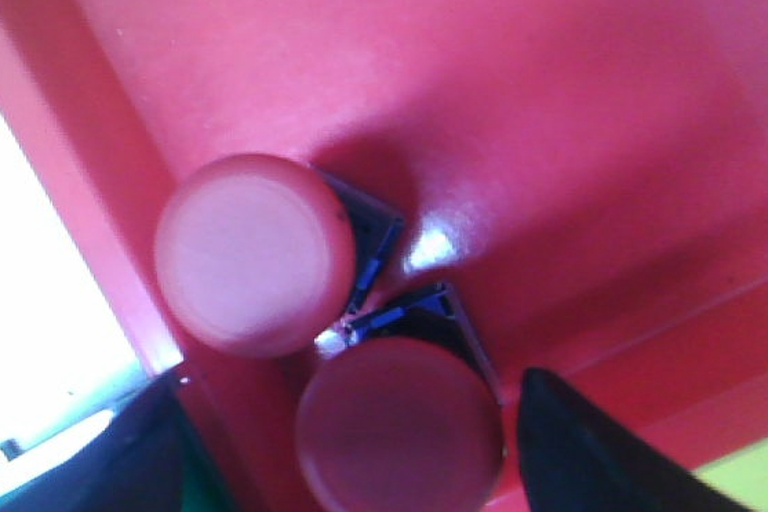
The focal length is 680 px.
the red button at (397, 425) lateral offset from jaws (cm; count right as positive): +0.7
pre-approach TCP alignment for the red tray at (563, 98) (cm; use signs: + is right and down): (+5.6, -4.3)
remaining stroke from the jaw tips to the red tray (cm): 8.8
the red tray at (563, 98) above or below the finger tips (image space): above
